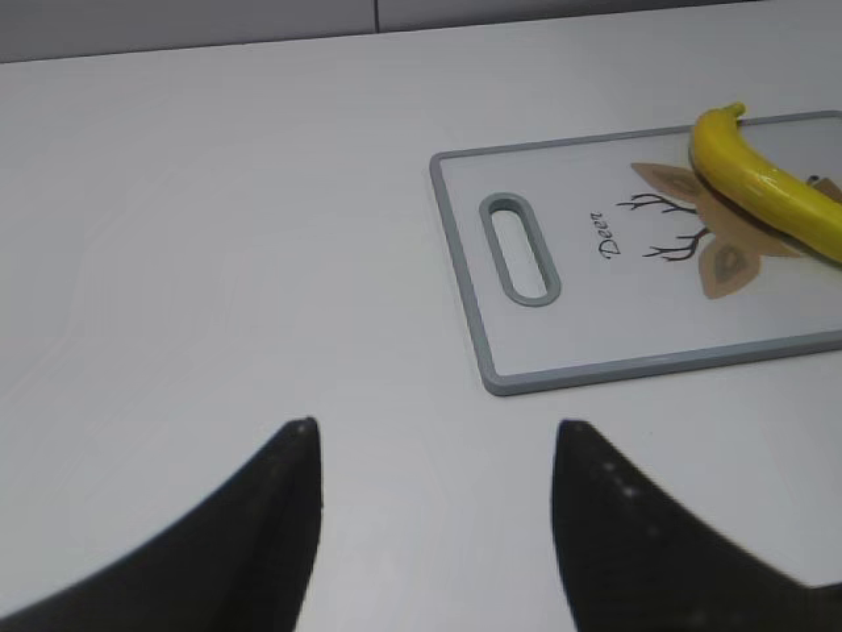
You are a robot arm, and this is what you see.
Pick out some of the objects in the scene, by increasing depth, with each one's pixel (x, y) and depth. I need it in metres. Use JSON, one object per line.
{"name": "white cutting board", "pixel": [657, 274], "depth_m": 0.444}
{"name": "yellow banana", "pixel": [772, 195], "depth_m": 0.449}

